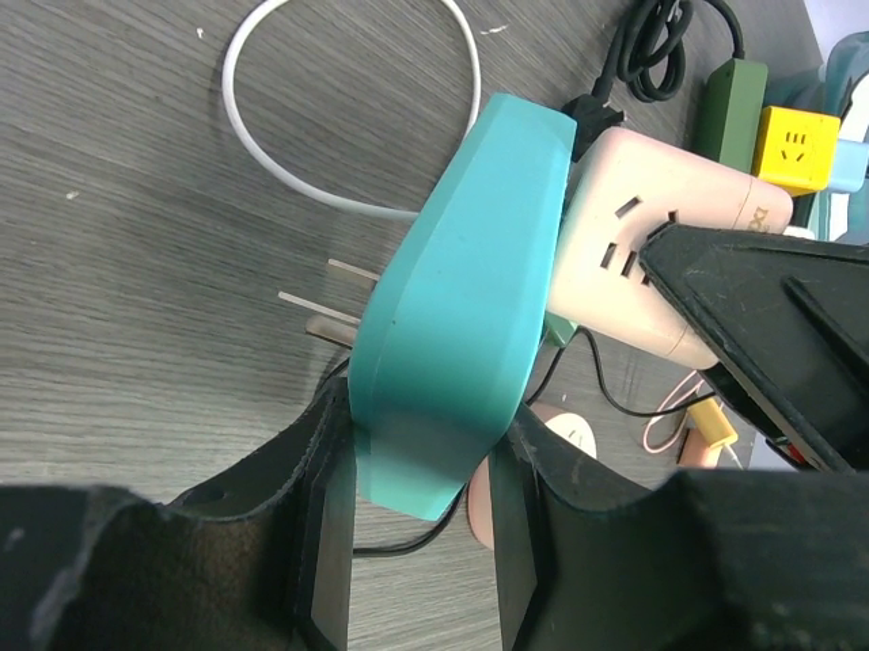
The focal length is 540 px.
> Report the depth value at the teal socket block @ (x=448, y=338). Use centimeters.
9.3
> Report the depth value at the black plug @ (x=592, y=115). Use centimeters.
31.3
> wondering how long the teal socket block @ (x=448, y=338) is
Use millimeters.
129
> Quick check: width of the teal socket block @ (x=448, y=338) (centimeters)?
3.0
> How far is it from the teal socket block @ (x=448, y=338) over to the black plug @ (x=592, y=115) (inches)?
10.6
